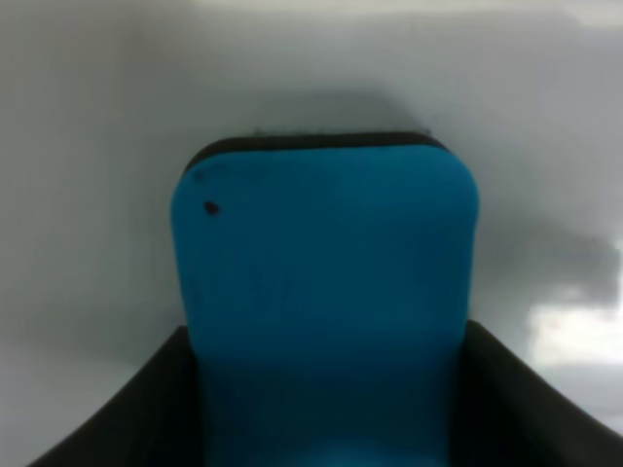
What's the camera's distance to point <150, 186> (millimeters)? approx. 114 millimeters
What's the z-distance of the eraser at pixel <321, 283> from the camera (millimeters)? approx. 105 millimeters
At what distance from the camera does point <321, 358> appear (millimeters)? approx. 110 millimeters
